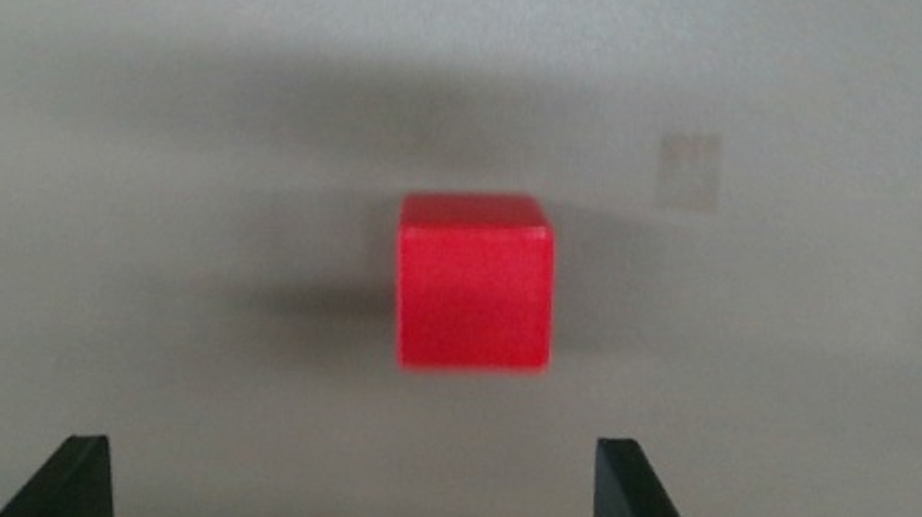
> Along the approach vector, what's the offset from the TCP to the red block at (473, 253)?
Around 97 mm.
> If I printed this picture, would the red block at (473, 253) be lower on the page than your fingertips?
No.
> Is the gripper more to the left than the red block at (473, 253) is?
Yes.
